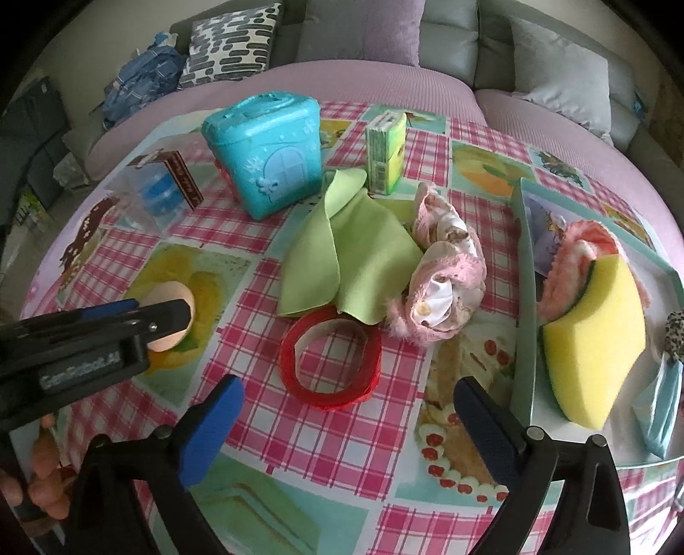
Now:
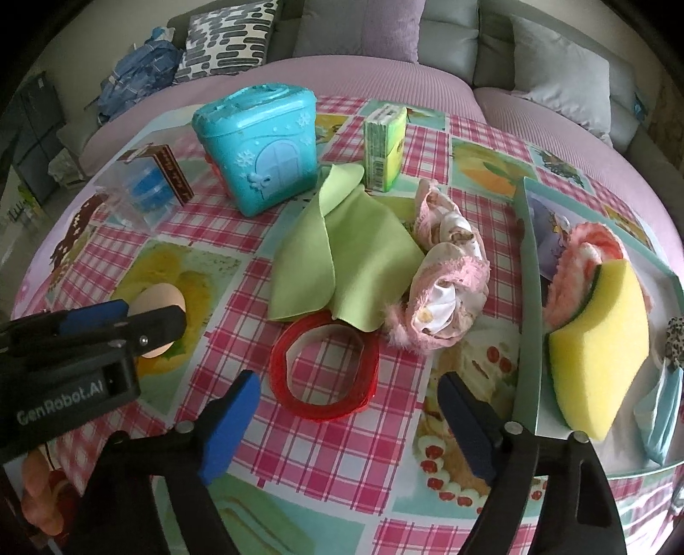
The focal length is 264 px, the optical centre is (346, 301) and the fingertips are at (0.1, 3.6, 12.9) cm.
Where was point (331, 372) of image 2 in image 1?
[337, 364]
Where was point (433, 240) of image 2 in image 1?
[430, 240]
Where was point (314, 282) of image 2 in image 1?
[320, 281]
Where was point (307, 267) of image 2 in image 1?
[312, 267]
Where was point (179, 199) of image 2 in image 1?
[189, 203]
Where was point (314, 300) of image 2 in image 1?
[320, 297]
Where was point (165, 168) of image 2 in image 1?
[175, 173]
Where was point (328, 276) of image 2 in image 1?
[332, 275]
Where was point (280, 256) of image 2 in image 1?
[288, 256]
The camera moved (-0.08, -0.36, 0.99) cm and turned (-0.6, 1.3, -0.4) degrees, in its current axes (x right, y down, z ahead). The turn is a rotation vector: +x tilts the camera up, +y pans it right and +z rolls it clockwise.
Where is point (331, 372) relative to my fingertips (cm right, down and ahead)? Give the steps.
Same point in image 1: (337, 364)
Lens distortion: small
Without the rotation = (337, 364) rotated by (0.6, -1.3, 0.4) degrees = (331, 361)
Disparity in y = 361 - 372 = -11 px
Pixels from centre = 361 - 301 = 60 px
Depth = (focal length * move down - pixels from centre * move ahead) / disparity = (264 * (-0.36) - 60 * 0.99) / (-11) = (-95.04 - 59.4) / (-11) = -154.44 / (-11) = 14.0 cm
Right of the camera = (x - centre x) * depth / focal length = (331 - 346) * 14.0 / 264 = -0.8 cm
Down from the camera = (y - centre y) * depth / focal length = (372 - 301) * 14.0 / 264 = 3.8 cm
Offset = (right, down, depth) - fingertips = (-0.8, 3.8, 14.0) - (0.1, 3.6, 12.9) = (-0.9, 0.2, 1.1) cm
Is that point where the fingertips would close? maybe
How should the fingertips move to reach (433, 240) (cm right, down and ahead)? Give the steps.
Same point in image 1: (430, 240)
Lens distortion: small
Without the rotation = (430, 240) rotated by (0.6, -1.3, 0.4) degrees = (424, 238)
Disparity in x = 424 - 433 = -9 px, too small to triangulate
Depth by eye: about 12.6 cm
Right of the camera: about 4.4 cm
Down from the camera: about -3.1 cm
Offset = (right, down, depth) - fingertips = (4.4, -3.1, 12.6) - (0.1, 3.6, 12.9) = (4.3, -6.7, -0.3) cm
Is that point where the fingertips would close? no
